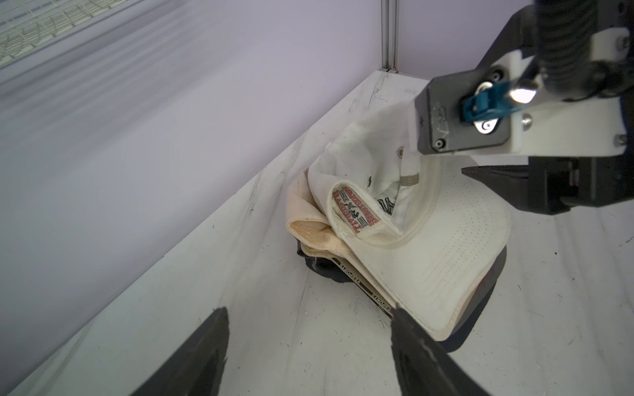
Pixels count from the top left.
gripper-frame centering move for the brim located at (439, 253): right by 14 cm, then down by 7 cm
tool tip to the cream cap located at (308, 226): 11 cm
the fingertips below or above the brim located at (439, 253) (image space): below
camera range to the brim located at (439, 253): 24 cm
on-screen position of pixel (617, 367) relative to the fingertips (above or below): below
